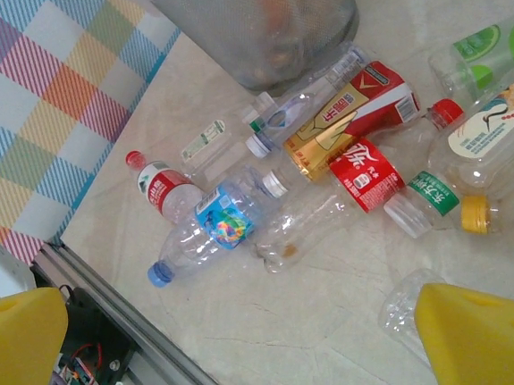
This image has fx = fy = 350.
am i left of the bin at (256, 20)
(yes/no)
Yes.

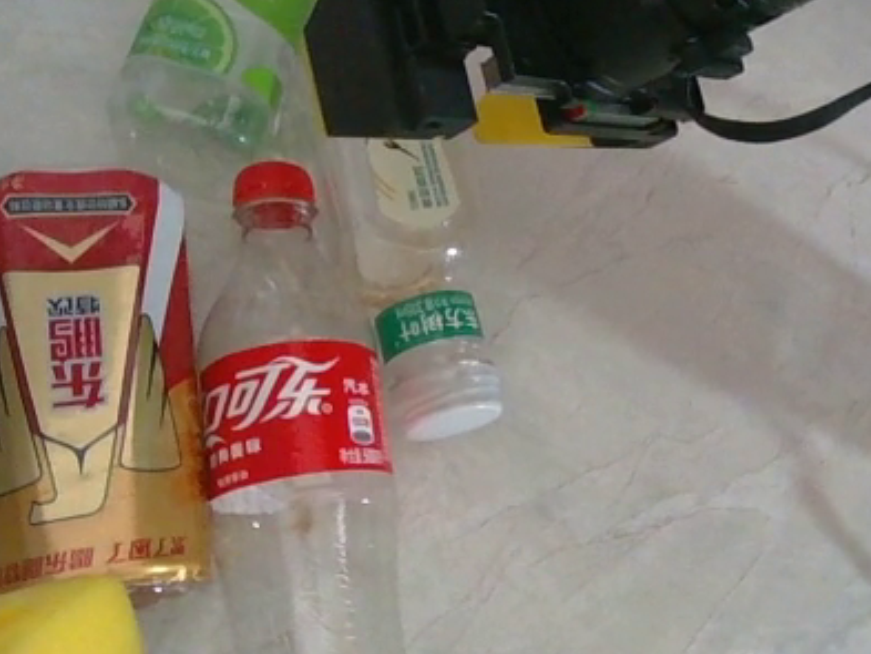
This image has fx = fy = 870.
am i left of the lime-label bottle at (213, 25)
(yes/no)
No.

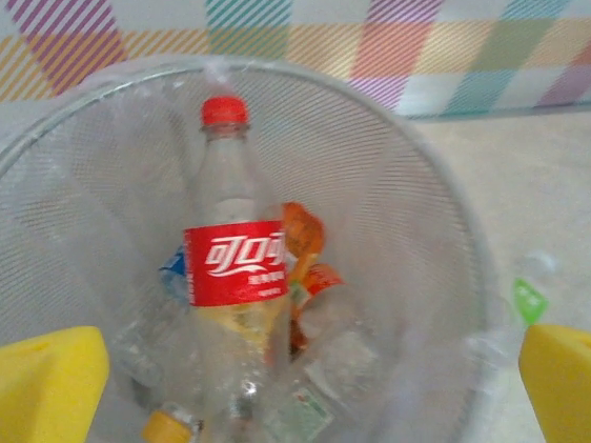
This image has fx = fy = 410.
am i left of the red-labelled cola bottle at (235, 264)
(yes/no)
No.

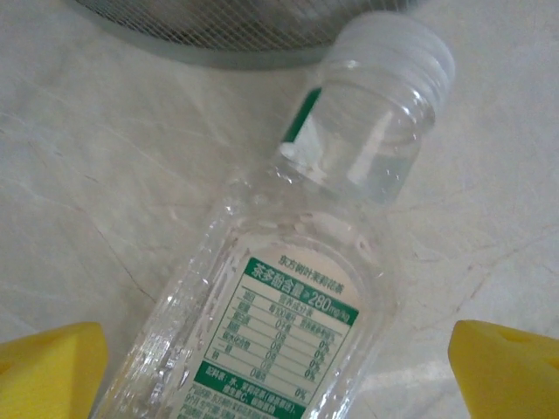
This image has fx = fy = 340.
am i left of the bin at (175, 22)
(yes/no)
No.

